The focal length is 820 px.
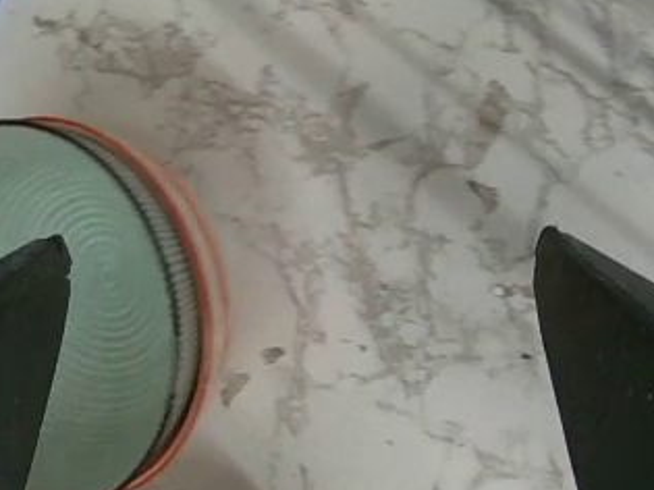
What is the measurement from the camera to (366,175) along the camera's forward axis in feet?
0.845

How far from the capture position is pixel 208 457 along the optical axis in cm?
29.9

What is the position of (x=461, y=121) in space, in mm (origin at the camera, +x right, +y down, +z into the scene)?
(40, -37, 242)

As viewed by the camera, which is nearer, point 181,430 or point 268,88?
point 181,430

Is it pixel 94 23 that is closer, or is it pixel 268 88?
pixel 268 88

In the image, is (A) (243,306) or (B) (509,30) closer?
(B) (509,30)

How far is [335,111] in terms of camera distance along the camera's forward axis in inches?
10.17

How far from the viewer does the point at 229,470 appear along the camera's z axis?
11.67 inches

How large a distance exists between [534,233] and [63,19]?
0.616ft

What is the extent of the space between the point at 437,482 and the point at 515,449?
0.029m

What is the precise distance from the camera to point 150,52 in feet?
0.928

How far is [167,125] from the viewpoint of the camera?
0.934 feet

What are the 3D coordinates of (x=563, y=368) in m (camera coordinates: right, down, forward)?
(0.039, 0.020, 0.137)

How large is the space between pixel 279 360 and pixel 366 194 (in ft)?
0.216

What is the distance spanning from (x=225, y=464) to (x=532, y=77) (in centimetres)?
17.0

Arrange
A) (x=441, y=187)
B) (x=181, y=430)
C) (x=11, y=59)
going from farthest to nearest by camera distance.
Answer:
(x=11, y=59) → (x=441, y=187) → (x=181, y=430)

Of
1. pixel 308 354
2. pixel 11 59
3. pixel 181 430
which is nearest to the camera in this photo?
pixel 181 430

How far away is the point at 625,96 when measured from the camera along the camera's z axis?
223 millimetres

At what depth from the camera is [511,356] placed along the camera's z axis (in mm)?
248

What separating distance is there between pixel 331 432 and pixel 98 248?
98 millimetres

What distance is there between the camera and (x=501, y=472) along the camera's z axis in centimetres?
25.5

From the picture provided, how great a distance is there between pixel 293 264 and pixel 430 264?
47 millimetres

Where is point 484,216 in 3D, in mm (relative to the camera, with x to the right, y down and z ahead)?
(47, -9, 245)
